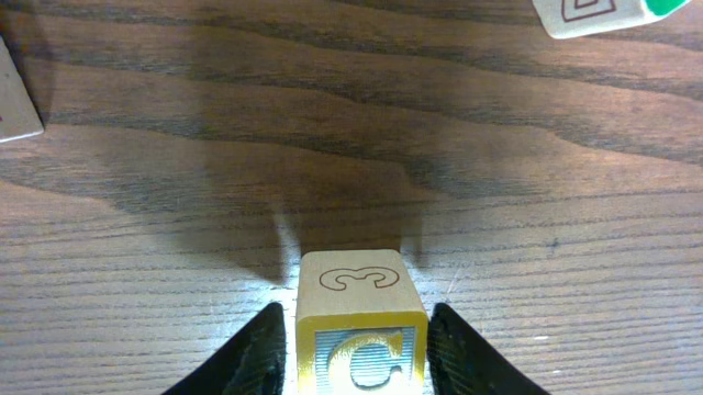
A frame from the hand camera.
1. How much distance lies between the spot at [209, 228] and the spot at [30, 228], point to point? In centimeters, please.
Approx. 4.7 cm.
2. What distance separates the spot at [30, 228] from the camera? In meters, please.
Approx. 0.095 m.
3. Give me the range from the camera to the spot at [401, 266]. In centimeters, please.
Approx. 9.8 cm.
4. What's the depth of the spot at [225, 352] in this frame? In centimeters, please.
Approx. 6.7 cm.
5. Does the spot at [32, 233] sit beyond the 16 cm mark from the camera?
No.
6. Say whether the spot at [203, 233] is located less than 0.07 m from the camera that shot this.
No.
